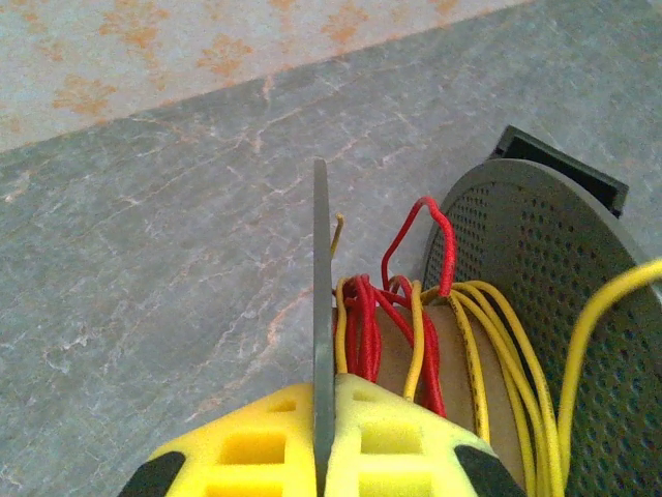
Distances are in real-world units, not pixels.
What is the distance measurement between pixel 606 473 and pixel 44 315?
0.409m

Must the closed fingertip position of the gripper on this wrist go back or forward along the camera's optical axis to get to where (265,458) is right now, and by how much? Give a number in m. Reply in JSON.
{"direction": "back", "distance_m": 0.033}

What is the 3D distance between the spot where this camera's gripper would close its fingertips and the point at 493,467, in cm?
4.3

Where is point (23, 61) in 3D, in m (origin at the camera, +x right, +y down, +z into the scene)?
(-0.258, -0.160, 0.343)

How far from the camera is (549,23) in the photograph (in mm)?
538

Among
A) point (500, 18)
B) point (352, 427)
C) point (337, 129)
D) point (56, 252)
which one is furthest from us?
point (500, 18)

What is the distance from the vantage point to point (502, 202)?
0.137 meters

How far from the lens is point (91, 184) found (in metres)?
0.403

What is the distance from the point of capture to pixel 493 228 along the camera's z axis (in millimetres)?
143

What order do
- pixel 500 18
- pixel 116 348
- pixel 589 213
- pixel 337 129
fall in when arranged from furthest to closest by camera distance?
pixel 500 18 → pixel 337 129 → pixel 116 348 → pixel 589 213

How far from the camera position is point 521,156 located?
384mm

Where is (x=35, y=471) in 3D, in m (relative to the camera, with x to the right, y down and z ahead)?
(-0.226, 0.173, 0.315)

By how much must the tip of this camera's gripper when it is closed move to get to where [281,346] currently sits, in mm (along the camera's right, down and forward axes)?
(-41, 52, 270)

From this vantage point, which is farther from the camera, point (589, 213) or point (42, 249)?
point (42, 249)

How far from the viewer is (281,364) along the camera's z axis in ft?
1.173

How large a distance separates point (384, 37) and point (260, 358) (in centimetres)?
40.7

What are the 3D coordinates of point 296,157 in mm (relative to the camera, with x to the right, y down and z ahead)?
(-32, -97, 433)

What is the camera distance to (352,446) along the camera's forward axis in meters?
0.063

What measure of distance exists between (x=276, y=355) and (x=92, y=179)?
255 millimetres

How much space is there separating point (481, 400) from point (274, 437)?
0.068 m

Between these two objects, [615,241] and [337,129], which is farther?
[337,129]

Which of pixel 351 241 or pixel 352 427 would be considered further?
pixel 351 241

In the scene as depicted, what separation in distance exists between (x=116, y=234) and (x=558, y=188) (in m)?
0.383

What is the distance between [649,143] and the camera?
48.0 cm

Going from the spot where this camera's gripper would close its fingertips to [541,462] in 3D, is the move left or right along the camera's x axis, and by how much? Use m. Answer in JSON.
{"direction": "right", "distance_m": 0.056}

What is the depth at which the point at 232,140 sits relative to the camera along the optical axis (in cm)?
43.4

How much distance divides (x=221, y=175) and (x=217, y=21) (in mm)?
147
